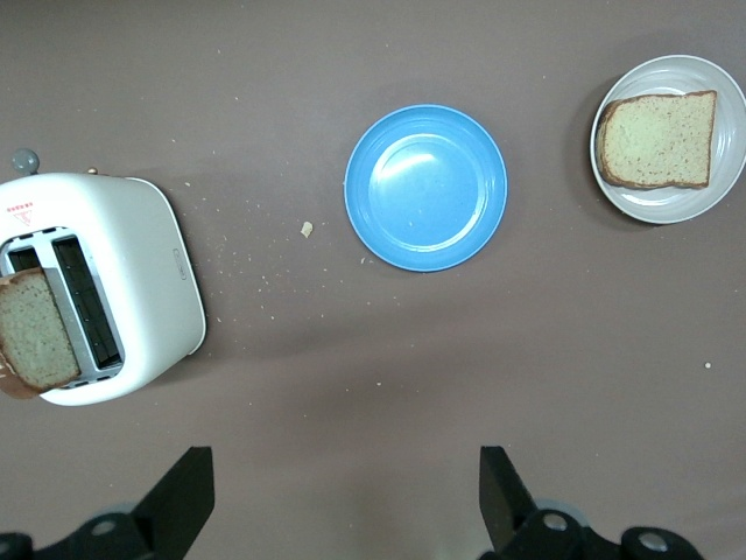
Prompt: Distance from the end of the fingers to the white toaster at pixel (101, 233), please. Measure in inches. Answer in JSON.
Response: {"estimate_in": 14.4}

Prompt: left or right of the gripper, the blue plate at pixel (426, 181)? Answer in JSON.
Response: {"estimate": "right"}

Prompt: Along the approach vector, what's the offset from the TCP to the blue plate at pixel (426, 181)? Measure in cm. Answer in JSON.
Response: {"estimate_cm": 41.2}

